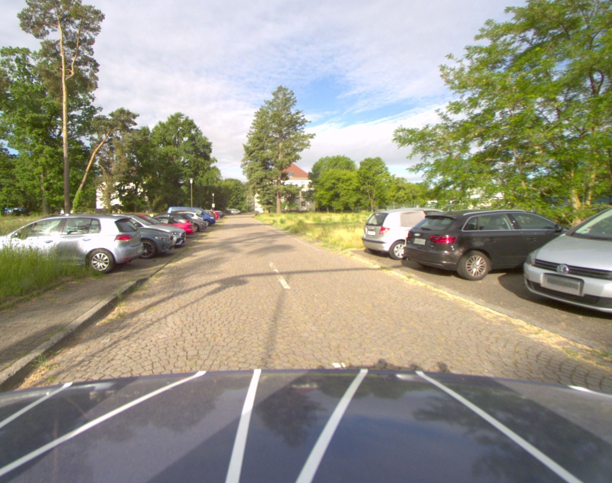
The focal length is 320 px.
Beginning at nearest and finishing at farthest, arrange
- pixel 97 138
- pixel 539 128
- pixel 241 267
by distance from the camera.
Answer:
pixel 241 267, pixel 539 128, pixel 97 138

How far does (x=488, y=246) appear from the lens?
23.2 feet

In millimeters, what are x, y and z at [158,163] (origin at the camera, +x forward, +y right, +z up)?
(62074, -31562, 16443)

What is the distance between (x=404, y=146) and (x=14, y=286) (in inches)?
528

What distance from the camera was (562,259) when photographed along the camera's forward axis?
207 inches

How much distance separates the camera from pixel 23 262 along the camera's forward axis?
5.41 meters

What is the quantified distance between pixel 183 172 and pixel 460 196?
228 feet

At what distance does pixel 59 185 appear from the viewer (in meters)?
43.4

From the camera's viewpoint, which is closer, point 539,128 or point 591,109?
point 591,109

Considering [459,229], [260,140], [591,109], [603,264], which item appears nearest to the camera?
[603,264]

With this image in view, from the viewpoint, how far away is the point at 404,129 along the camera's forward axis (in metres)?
13.6

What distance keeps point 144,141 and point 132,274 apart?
52.1 metres

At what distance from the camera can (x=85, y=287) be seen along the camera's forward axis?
6.10m

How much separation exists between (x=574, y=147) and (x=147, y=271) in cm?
1382

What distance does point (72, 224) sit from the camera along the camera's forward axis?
23.1ft

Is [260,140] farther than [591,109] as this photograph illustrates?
Yes

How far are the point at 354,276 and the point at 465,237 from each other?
2464 millimetres

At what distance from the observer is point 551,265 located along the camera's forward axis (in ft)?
17.6

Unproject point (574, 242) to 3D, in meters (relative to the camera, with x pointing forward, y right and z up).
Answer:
(5.80, 4.21, 0.03)

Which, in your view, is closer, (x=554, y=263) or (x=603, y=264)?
(x=603, y=264)

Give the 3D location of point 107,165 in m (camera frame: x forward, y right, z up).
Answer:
(49.05, -34.48, 12.99)

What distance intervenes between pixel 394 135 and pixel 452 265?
26.3 feet

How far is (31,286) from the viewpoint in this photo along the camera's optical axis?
4983mm
